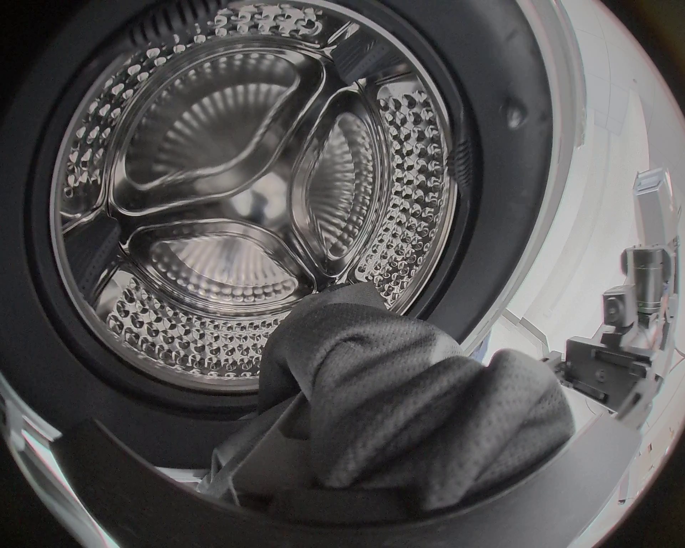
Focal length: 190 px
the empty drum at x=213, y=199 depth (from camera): 227 mm
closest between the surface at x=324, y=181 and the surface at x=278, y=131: the surface at x=278, y=131
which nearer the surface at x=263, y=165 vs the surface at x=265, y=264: the surface at x=263, y=165
